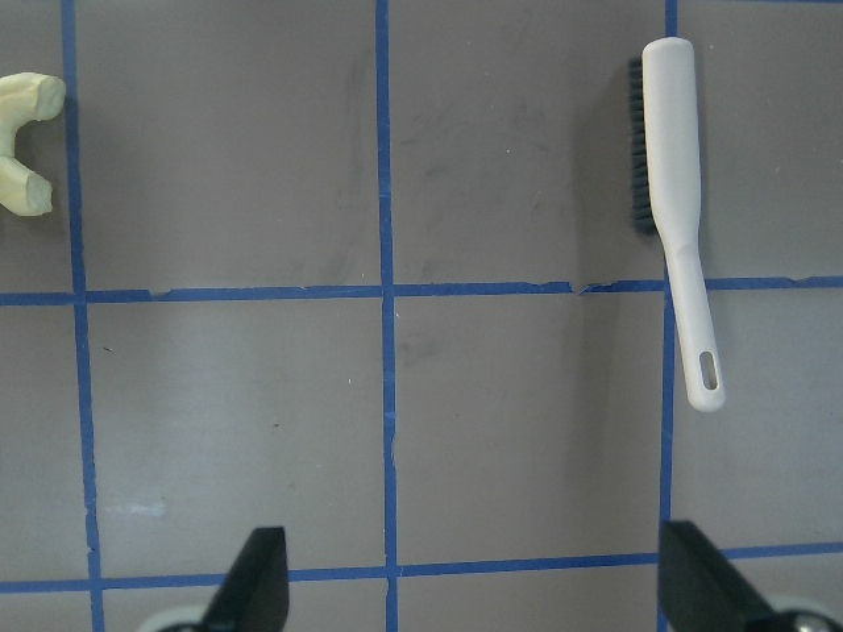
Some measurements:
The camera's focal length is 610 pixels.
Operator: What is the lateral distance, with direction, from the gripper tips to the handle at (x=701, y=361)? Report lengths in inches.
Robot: right 7.6 inches
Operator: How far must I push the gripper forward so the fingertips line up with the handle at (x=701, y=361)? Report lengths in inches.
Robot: 11.9 inches
